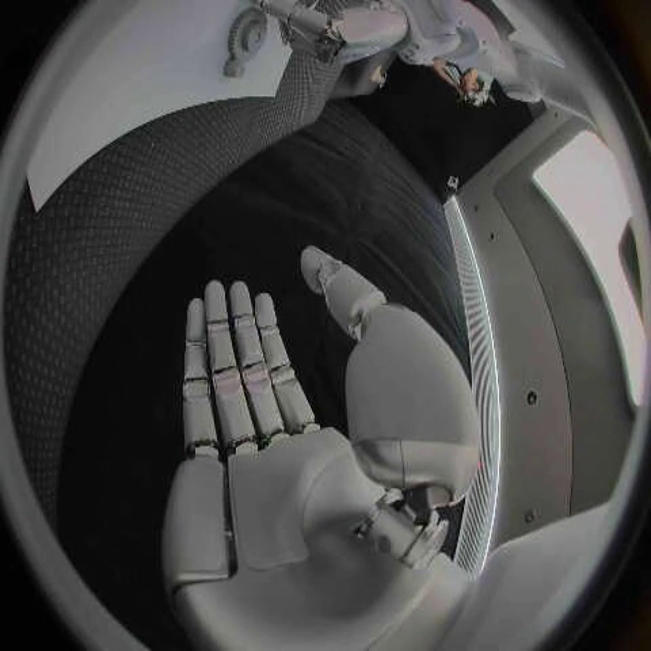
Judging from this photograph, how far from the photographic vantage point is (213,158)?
0.209m

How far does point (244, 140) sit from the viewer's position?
0.256 m

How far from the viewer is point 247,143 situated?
0.268 meters

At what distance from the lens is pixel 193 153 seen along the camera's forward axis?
16.5 centimetres

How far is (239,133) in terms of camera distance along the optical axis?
228 millimetres

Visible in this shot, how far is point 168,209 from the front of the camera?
17.9 cm

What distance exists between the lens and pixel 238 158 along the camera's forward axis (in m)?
0.271

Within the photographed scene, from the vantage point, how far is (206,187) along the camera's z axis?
23.7cm
